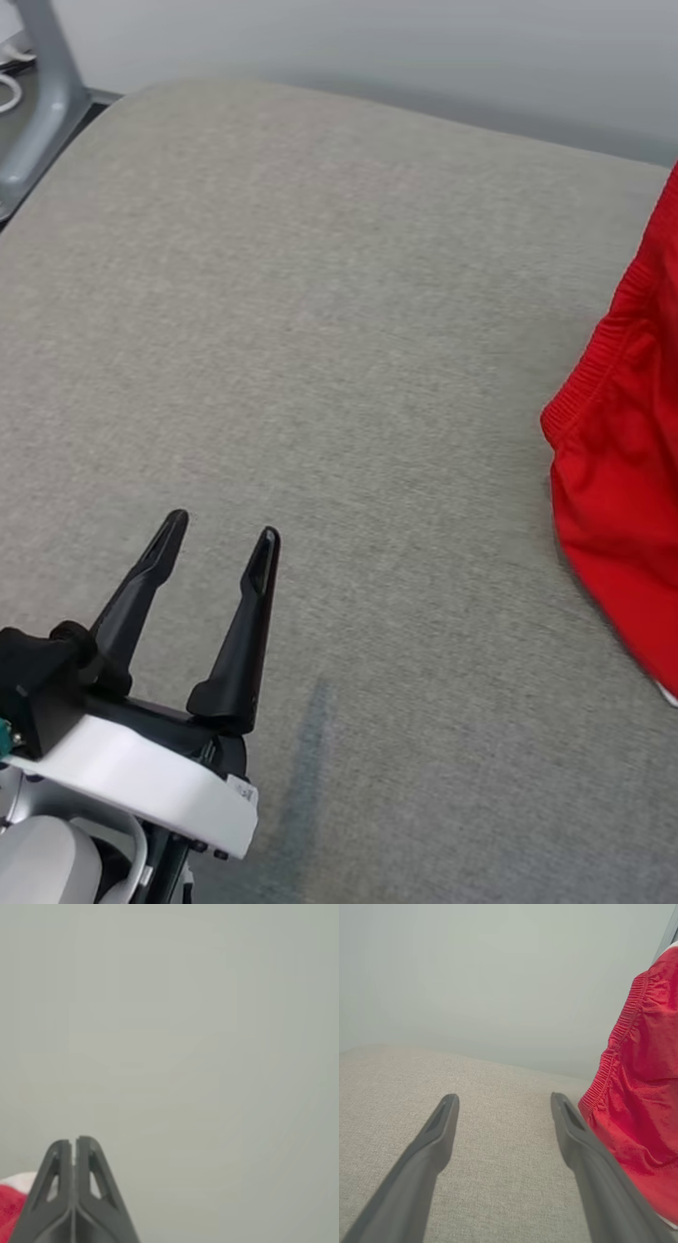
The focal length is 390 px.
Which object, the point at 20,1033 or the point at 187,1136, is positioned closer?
the point at 187,1136

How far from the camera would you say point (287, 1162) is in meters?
0.49

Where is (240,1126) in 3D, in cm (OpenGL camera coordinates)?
(8.6, -6.8, -51.9)

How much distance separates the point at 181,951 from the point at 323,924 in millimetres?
166

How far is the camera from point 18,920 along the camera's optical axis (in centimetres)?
70.6

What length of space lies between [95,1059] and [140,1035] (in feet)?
0.29

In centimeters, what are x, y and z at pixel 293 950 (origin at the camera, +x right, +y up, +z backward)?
(13.5, 13.8, -50.5)

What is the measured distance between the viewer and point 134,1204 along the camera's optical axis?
57.7 centimetres

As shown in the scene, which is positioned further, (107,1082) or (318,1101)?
(107,1082)

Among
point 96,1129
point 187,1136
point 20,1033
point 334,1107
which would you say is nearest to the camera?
point 334,1107

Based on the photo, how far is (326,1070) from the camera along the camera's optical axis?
0.48 m

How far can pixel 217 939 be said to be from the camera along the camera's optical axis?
54.2 cm

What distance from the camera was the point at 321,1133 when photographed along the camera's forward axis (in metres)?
0.48

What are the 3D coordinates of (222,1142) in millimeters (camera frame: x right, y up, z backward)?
(66, -90, -527)

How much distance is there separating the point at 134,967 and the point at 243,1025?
0.605 ft

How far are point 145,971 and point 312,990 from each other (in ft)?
0.72

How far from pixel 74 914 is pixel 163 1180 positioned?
0.45m

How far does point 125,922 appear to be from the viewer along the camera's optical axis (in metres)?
0.60

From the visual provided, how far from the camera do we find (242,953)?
52.9 centimetres

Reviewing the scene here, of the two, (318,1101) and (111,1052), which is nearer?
(318,1101)

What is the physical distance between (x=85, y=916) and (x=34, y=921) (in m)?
0.12

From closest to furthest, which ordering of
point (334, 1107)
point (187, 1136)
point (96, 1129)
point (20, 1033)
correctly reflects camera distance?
1. point (334, 1107)
2. point (187, 1136)
3. point (96, 1129)
4. point (20, 1033)

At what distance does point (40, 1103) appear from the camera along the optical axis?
0.67 meters
